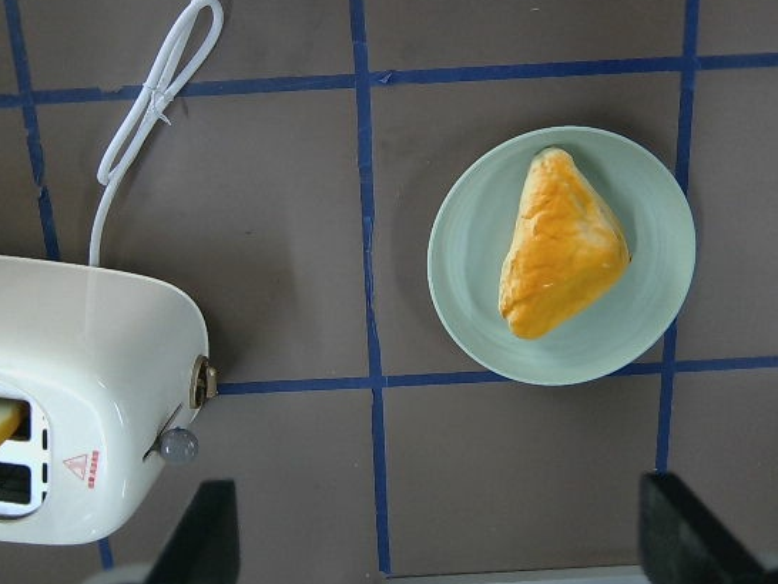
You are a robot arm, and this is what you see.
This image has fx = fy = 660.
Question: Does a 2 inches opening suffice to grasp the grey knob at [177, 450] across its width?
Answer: yes

